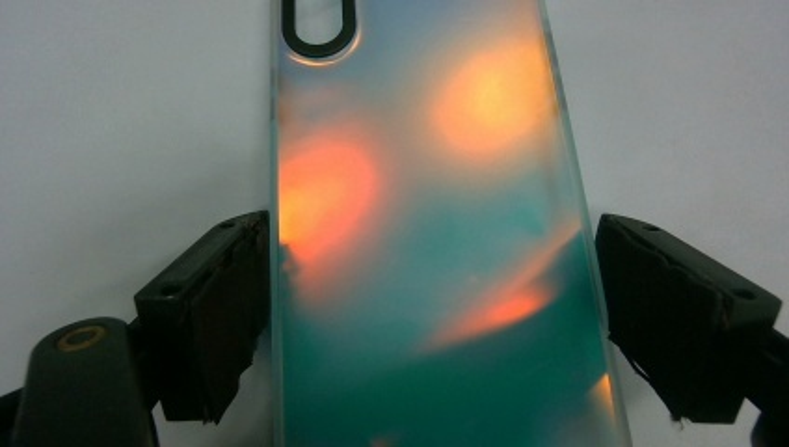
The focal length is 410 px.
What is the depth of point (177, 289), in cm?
6.2
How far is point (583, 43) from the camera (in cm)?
11.6
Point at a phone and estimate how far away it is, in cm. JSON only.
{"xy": [428, 231], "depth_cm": 9.0}
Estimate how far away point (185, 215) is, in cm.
10.3
